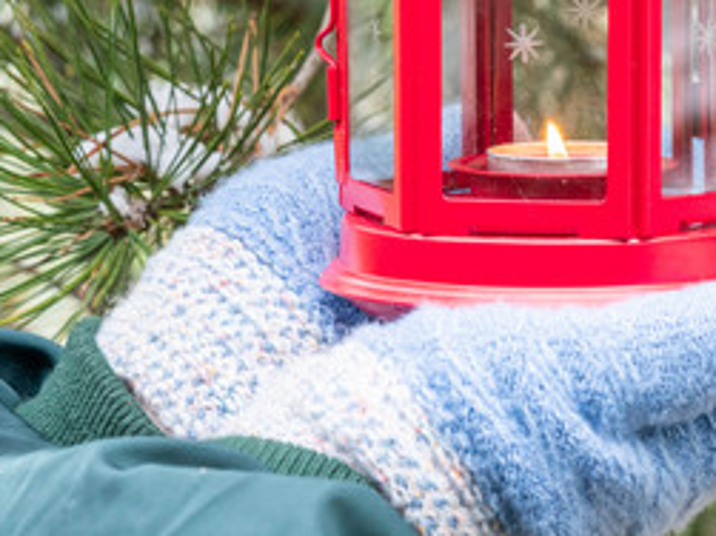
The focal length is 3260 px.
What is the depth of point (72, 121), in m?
0.938
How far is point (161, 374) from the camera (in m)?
0.809
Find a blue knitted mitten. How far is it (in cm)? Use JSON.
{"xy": [232, 295], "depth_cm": 83.4}
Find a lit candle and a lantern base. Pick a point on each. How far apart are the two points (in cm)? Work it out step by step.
Lit candle: at (549, 158), depth ≈ 89.2 cm
Lantern base: at (537, 263), depth ≈ 83.9 cm
Gap across the image ≈ 2.3 cm
Depth gap = 89.2 - 83.9 = 5.3 cm
Distance = √(gap across the image² + depth gap²) = √(2.3² + 5.3²) = 5.8 cm
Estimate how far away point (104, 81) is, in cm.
94.5
